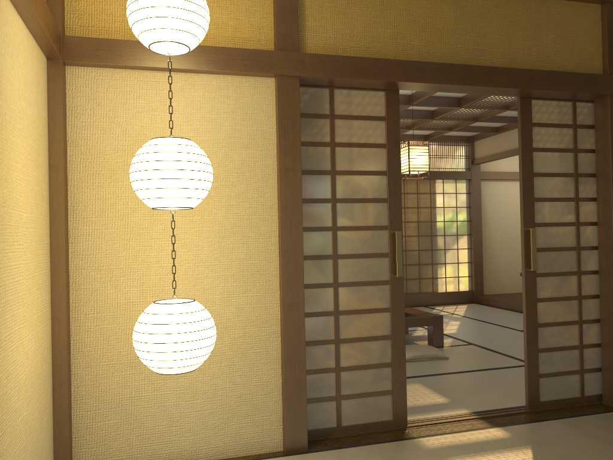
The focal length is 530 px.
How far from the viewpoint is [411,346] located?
219 inches

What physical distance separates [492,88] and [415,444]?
2.33 meters

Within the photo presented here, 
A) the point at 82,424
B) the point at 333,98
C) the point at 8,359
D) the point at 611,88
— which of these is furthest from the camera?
the point at 611,88

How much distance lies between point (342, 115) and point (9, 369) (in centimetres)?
235

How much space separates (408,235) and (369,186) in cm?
596

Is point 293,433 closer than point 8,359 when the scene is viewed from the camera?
No

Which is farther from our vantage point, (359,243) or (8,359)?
(359,243)

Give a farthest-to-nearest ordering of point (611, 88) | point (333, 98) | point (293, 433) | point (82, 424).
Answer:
point (611, 88), point (333, 98), point (293, 433), point (82, 424)

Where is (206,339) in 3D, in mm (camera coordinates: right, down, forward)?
(-428, 469, 2268)

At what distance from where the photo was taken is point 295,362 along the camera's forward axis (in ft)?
10.3

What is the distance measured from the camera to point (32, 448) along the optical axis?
2.30 metres

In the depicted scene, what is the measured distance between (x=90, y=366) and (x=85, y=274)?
1.66ft

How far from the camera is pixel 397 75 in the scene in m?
3.33

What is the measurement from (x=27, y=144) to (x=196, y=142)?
37.3 inches

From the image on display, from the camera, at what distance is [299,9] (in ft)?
10.6

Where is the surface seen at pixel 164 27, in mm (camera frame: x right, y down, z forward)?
(-597, -854, 2238)

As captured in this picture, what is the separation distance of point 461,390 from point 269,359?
1913 millimetres

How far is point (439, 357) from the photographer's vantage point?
5305mm

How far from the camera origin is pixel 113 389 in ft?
9.58

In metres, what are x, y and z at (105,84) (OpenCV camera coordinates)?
(-1.11, -0.81, 2.93)

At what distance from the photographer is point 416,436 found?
131 inches

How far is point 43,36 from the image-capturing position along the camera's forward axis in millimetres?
2464
